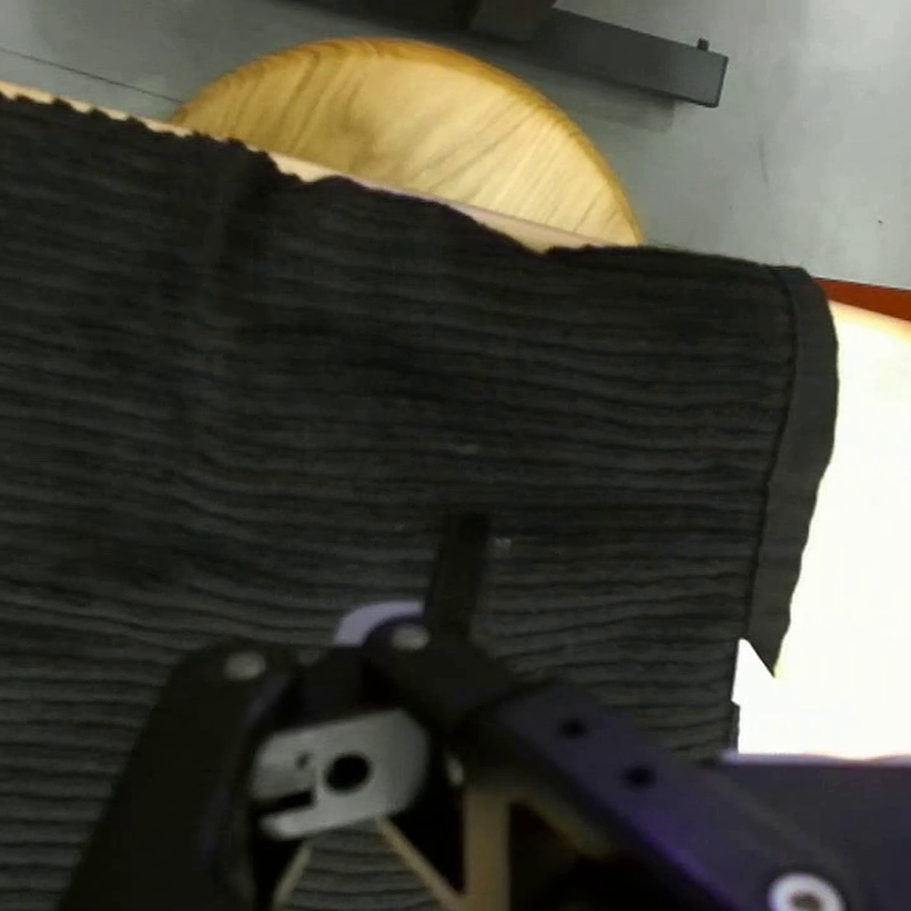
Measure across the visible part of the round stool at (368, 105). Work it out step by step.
Actual size ≈ 21.9 cm
Edges: (233, 71), (608, 165)
Size in the image = √((608 − 233)² + (165 − 71)²) = 387 px
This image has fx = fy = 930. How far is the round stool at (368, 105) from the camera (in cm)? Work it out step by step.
Distance = focal length × actual size ÷ size in the image = 930 × 21.9 ÷ 387 = 52.6 cm
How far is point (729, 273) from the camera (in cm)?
23.1
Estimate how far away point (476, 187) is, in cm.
54.8
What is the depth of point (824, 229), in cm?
135.3
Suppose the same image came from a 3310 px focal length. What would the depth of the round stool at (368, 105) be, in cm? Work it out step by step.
Distance = focal length × actual size ÷ size in the image = 3310 × 21.9 ÷ 387 = 187.3 cm
